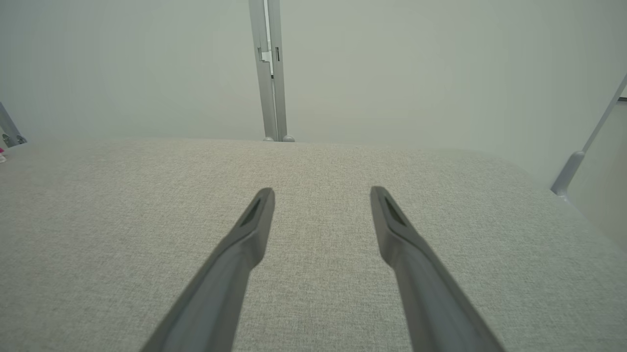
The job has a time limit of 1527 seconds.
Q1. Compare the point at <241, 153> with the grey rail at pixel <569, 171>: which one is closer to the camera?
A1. point at <241, 153>

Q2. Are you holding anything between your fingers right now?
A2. No, nothing is between them.

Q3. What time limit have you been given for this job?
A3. The time limit is 1527 seconds.

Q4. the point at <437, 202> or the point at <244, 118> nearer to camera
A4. point at <437, 202>

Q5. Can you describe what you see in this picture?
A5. I see the two grey fingers of my gripper over a wide, mostly empty beige-grey textured surface, with pale panels and metal posts behind it.

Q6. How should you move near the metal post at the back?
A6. I should approach it slowly and keep my fingers from bumping into it.

